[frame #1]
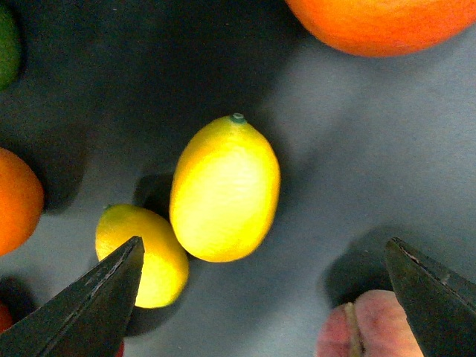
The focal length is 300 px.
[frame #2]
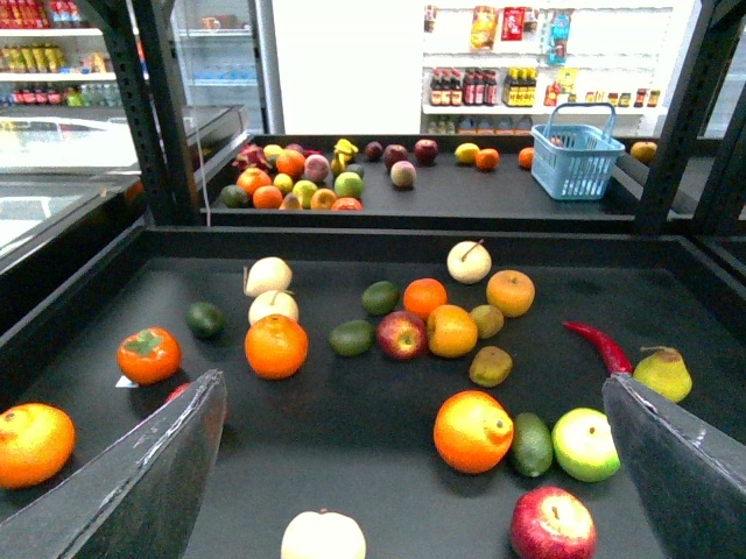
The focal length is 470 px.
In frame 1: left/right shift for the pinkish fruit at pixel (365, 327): Right 64 mm.
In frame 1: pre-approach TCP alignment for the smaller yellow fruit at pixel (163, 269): Left 58 mm, down 78 mm.
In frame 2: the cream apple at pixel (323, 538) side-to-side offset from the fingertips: Left 57 mm.
